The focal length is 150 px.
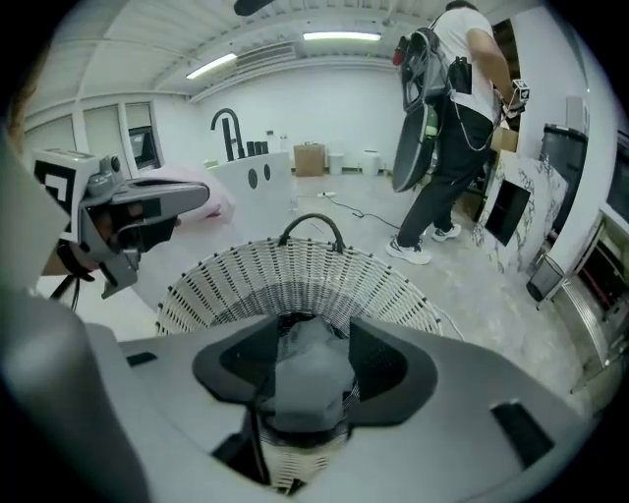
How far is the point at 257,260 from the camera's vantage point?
0.320 m

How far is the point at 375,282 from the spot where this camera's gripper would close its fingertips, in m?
0.220

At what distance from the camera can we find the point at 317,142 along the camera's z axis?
10.331ft

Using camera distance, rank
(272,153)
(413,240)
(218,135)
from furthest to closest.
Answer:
1. (218,135)
2. (272,153)
3. (413,240)

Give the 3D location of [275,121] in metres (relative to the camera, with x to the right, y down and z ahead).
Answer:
(-0.937, -3.055, 2.922)

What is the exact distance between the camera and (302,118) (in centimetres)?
283.3

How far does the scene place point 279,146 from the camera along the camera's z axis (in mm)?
3302

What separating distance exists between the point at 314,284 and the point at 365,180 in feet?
9.038

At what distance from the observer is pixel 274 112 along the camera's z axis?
2787mm

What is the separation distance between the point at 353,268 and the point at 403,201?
1806 mm

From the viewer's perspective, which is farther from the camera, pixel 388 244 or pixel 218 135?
pixel 218 135

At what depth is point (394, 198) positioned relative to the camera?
1.737m

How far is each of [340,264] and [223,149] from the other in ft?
16.254

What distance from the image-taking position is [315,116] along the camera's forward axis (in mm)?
2774

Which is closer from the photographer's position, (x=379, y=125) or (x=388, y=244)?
(x=388, y=244)

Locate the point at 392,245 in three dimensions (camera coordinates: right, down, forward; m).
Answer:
(0.518, -0.010, 0.913)

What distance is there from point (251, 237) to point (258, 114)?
13.056ft

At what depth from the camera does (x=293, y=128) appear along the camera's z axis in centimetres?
299.5

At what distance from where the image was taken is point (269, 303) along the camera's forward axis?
37.5 centimetres

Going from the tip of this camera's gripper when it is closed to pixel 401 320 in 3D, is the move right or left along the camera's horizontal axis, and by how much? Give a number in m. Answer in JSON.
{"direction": "right", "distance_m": 0.170}

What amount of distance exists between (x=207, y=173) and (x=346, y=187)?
210.5cm

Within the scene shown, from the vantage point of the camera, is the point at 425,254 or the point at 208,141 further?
the point at 208,141

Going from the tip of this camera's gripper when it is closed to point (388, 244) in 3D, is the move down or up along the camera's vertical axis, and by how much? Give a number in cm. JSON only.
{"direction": "up", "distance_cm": 7.0}

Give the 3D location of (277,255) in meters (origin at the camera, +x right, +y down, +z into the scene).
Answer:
(-0.083, 0.021, 0.330)

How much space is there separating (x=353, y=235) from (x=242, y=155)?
2.873 ft

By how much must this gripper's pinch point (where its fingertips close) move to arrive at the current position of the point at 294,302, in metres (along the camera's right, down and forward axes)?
(-0.048, 0.102, 0.290)

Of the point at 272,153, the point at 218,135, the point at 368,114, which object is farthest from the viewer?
the point at 218,135
